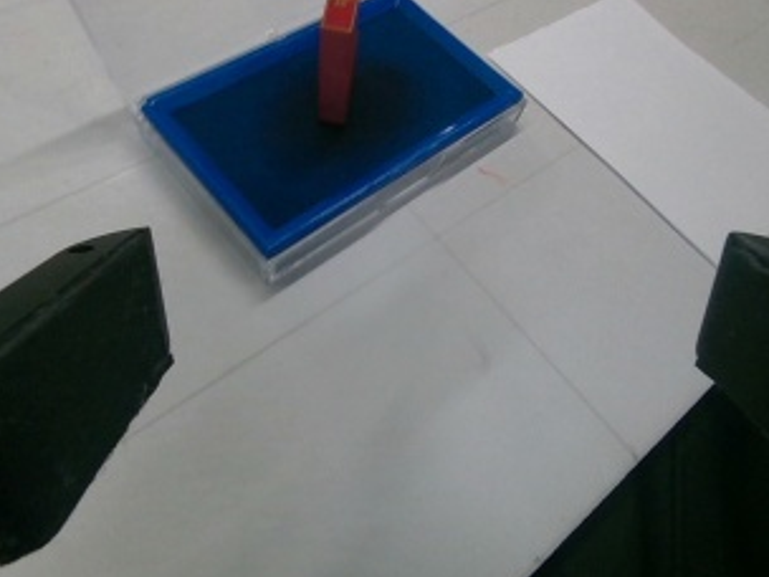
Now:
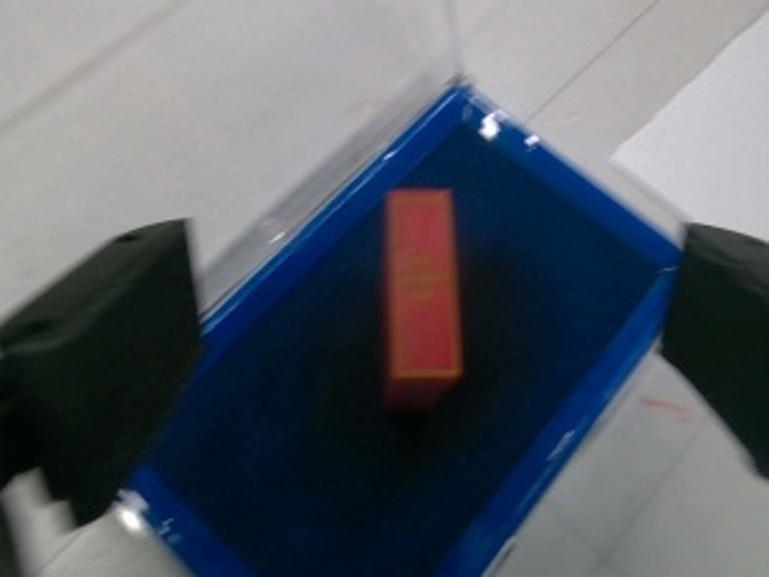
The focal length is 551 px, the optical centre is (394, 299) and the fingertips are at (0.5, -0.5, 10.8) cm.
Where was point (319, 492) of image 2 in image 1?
[273, 151]
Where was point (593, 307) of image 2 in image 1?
[452, 101]
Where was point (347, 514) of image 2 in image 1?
[287, 163]
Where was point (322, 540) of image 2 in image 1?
[270, 172]
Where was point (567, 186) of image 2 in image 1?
[450, 45]
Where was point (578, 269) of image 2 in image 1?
[447, 83]
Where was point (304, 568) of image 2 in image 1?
[257, 181]
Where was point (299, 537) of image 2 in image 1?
[257, 168]
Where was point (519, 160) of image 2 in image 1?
[423, 29]
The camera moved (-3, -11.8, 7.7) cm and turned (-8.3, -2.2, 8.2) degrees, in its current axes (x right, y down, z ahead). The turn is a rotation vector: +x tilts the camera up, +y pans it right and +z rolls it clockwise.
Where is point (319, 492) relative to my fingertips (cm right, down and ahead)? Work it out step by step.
In image 1: (273, 151)
Lens distortion: small
Corrected for the turn = (273, 151) rotated by (8.3, 2.2, -8.2) degrees = (263, 82)
Parallax in y = 82 - 492 = -410 px
Pixels from centre = 82 - 299 = -217 px
Depth = (focal length * move down - pixels from centre * move ahead) / parallax = (551 * (-11.8) - (-217) * 7.7) / (-410) = (-6501.8 - (-1670.9)) / (-410) = -4830.9 / (-410) = 11.8 cm
Right of the camera = (x - centre x) * depth / focal length = (319 - 394) * 11.8 / 551 = -1.6 cm
Down from the camera = (y - centre y) * depth / focal length = (492 - 299) * 11.8 / 551 = 4.1 cm
Offset = (right, down, depth) - fingertips = (-1.6, 4.1, 11.8) - (0.5, -0.5, 10.8) = (-2.1, 4.6, 1.0) cm
If I closed now, would that point be between the fingertips? no
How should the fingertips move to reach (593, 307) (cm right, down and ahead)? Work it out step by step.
In image 1: (452, 101)
Lens distortion: small
Corrected for the turn = (452, 101) rotated by (8.3, 2.2, -8.2) degrees = (441, -4)
Parallax in y = -4 - 307 = -311 px
Pixels from centre = -4 - 299 = -303 px
Depth = (focal length * move down - pixels from centre * move ahead) / parallax = (551 * (-11.8) - (-303) * 7.7) / (-311) = (-6501.8 - (-2333.1)) / (-311) = -4168.7 / (-311) = 13.4 cm
Right of the camera = (x - centre x) * depth / focal length = (593 - 394) * 13.4 / 551 = 4.8 cm
Down from the camera = (y - centre y) * depth / focal length = (307 - 299) * 13.4 / 551 = 0.2 cm
Offset = (right, down, depth) - fingertips = (4.8, 0.2, 13.4) - (0.5, -0.5, 10.8) = (4.3, 0.7, 2.6) cm
If I closed now, would that point be between the fingertips? no
